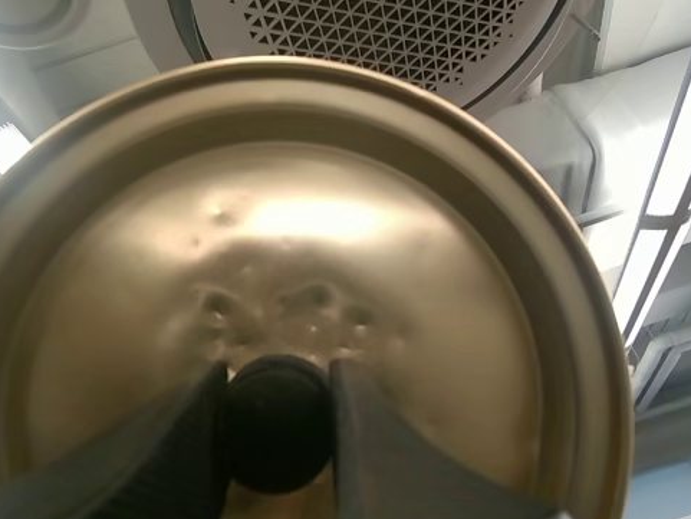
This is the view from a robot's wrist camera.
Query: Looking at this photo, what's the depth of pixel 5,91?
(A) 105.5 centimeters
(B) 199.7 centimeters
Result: (A) 105.5 centimeters
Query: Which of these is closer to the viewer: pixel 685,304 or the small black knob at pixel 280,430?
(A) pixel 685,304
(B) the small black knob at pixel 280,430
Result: (B) the small black knob at pixel 280,430
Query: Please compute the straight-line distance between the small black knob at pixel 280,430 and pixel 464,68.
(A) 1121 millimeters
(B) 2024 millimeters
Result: (A) 1121 millimeters
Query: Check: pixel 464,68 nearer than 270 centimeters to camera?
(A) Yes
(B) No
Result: (A) Yes
